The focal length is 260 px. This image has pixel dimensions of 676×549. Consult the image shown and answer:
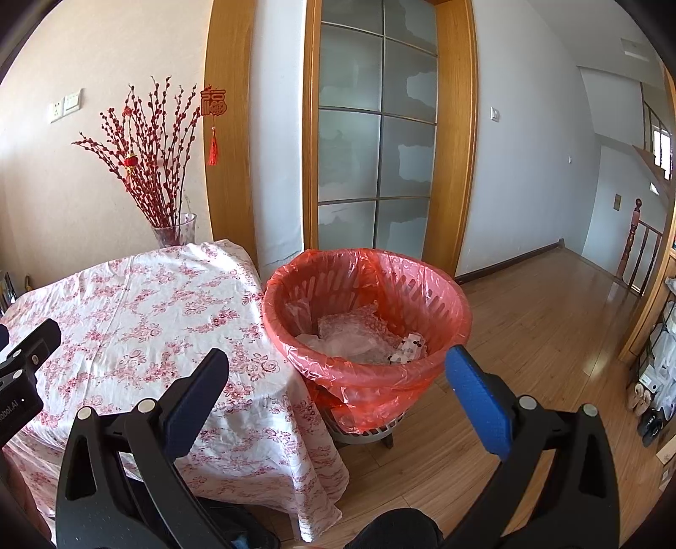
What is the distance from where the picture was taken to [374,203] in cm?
147.5

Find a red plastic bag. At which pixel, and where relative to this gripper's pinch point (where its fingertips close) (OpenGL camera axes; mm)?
[368, 304], offset (57, -20, -356)

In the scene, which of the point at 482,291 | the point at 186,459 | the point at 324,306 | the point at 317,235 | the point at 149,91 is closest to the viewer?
the point at 186,459

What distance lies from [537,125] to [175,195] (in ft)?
8.234

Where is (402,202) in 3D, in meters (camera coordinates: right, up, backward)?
(0.411, 0.448, -1.558)

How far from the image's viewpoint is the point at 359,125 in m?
1.220

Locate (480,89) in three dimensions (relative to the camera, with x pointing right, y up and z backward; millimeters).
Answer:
(848, 1093, -1076)

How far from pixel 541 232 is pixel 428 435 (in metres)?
2.501

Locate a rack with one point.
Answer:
[655,380]

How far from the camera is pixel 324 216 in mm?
1386

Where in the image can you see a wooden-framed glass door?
(376, 139)

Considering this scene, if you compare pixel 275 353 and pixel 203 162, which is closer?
pixel 275 353

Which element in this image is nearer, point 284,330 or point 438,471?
point 284,330

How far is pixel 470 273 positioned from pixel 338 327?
63.94 inches

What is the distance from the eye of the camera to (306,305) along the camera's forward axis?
1.295 ft

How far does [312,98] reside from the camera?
0.793 m

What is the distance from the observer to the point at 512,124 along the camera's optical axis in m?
1.303

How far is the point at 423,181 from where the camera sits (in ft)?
5.064

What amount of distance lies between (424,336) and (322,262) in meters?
0.218

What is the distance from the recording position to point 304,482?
10.87 inches
